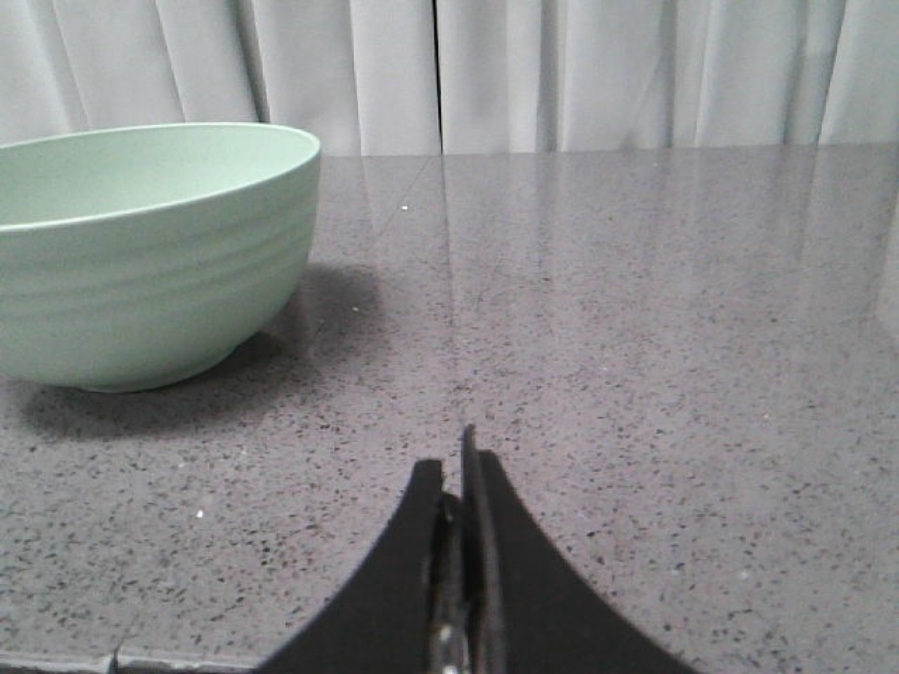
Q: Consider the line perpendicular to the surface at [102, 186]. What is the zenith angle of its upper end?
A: about 78°
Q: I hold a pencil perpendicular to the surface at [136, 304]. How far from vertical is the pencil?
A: about 74°
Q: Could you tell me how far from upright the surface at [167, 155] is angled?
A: about 12°
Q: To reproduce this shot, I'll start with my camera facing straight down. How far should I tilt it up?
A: about 63°
